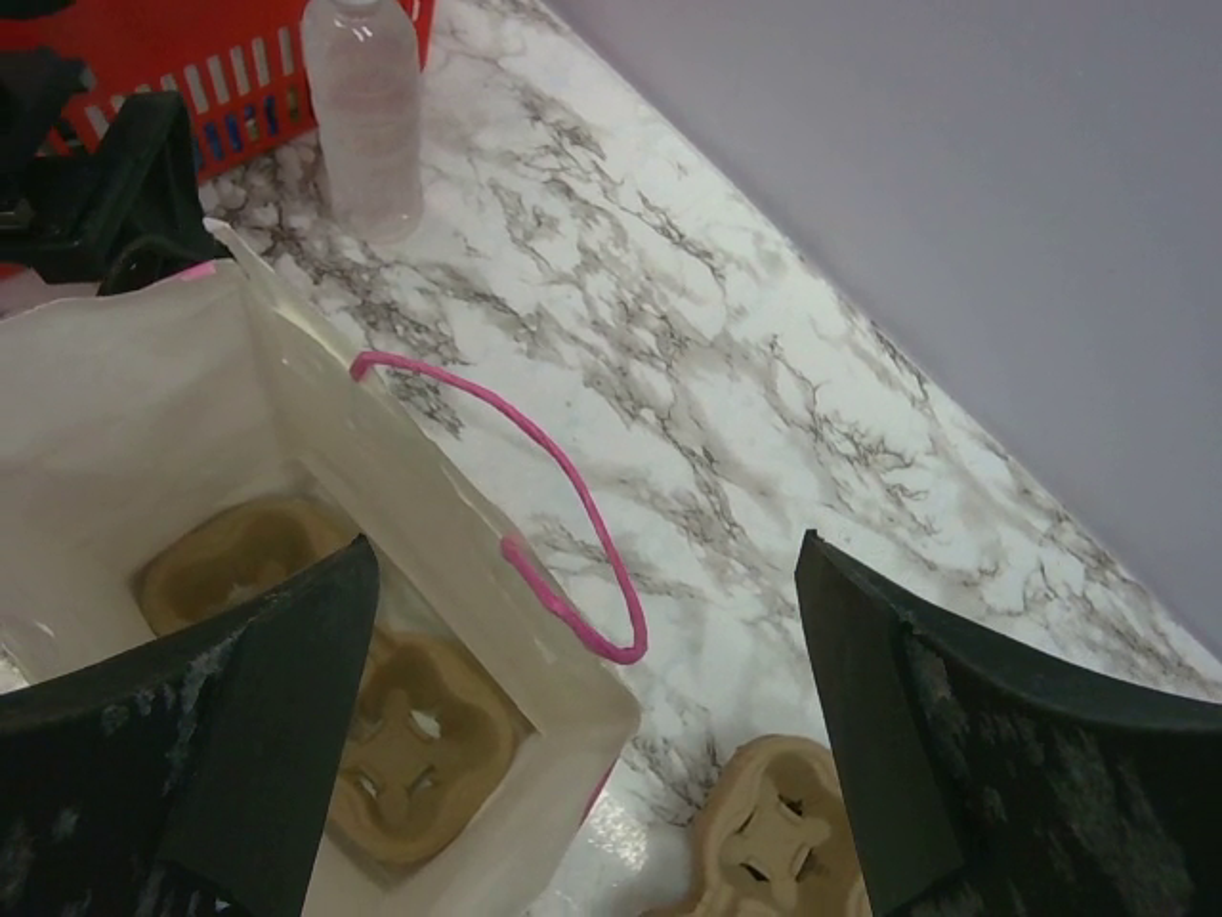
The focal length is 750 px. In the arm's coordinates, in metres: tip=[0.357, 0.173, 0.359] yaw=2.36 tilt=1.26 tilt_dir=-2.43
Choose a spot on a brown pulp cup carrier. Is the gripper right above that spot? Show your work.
Brown pulp cup carrier: pixel (774, 839)
Where the gripper would land: (485, 695)
Error right in the picture: about 0.177 m
Error up in the picture: about -0.082 m
Picture right, in the arm's axes = (cos(yaw), sin(yaw)) = (cos(2.36), sin(2.36)) = (-0.710, 0.704)
Picture up, in the arm's axes = (-sin(yaw), cos(yaw)) = (-0.704, -0.710)
Move = error right * picture right + error up * picture up = 0.177 * (-0.710, 0.704) + (-0.082) * (-0.704, -0.710) = (-0.068, 0.183) m
Goal = tip + move = (0.357, 0.173) + (-0.068, 0.183) = (0.289, 0.356) m
Distance to move = sqrt((-0.068)^2 + 0.183^2) = 0.195 m
Lined up (within 0.02 m)? 0.195 >= 0.02, so no
